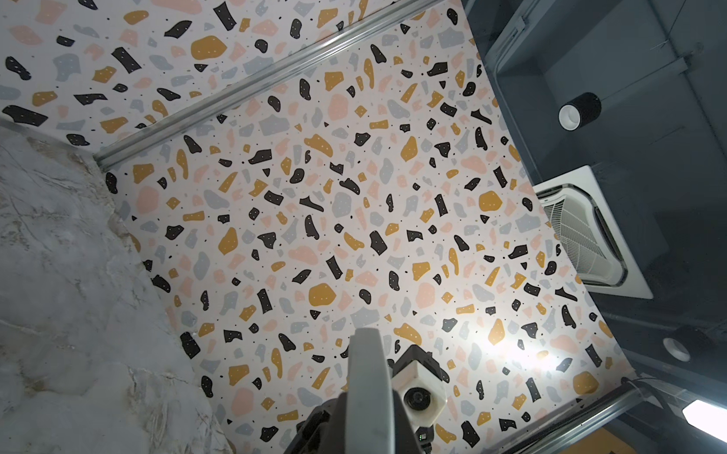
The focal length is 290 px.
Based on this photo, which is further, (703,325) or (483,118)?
(703,325)

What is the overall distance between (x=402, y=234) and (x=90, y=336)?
61.7 cm

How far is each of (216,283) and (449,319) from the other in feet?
1.913

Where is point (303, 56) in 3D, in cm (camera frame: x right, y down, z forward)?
(-14.3, -37.6, 71.7)

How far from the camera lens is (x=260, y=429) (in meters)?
0.669

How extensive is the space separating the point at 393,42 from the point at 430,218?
0.428 metres

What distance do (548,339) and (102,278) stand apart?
3.249 feet

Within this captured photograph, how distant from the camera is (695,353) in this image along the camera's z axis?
170.9 centimetres

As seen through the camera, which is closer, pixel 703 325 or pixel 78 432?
pixel 78 432

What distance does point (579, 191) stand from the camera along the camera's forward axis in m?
2.130

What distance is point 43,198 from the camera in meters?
0.471

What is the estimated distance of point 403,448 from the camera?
6.5cm

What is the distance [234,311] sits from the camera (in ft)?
2.277

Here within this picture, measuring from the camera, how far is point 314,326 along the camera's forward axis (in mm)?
710

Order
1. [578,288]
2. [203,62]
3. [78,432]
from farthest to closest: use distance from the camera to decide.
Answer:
[578,288], [203,62], [78,432]

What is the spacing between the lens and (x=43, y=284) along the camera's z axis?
0.405m

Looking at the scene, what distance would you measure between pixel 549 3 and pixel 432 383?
281.0cm

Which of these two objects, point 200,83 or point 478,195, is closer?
point 200,83

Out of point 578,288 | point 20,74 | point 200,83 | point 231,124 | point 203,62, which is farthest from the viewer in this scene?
point 578,288

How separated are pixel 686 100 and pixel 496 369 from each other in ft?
8.027

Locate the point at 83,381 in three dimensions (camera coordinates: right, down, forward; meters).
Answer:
(-0.383, 0.197, 0.389)

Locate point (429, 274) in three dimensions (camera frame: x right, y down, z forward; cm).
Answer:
(17.1, 11.9, 75.2)

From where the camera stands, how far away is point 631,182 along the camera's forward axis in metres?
2.048
